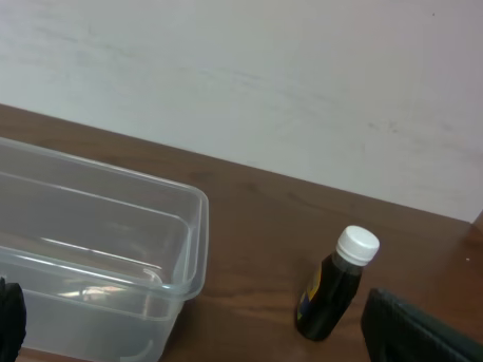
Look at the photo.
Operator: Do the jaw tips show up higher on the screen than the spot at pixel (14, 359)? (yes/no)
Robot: Yes.
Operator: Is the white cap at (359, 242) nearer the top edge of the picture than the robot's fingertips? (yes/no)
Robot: Yes.
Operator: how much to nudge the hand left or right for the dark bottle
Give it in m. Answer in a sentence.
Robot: The lateral offset of the dark bottle from the gripper fingertips is 0.118 m right.
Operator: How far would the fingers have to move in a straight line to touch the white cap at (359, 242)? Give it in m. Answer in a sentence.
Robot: The gap between the jaw tips and the white cap at (359, 242) is about 0.228 m.
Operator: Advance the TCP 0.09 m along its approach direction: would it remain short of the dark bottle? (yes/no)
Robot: yes
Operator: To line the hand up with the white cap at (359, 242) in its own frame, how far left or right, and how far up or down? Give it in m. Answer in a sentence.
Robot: To center the white cap at (359, 242) on the tool axis, the gripper moves 0.134 m right and 0.084 m down.
